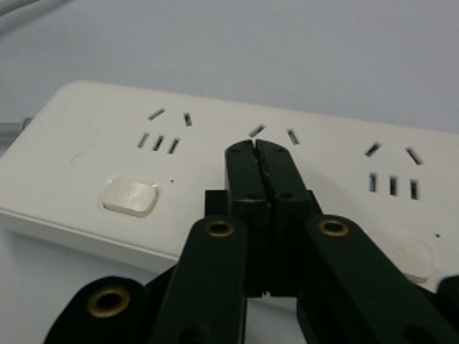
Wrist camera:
Operator: Tell me how far into the scene the white switch at <130, 195> sits, measured from the camera. (Unit: centimetres) Round it. Digits only.
Robot: 12
Operator: need width of the white switch at <130, 195>
(Unit: centimetres) Round it. Digits only.
Robot: 1
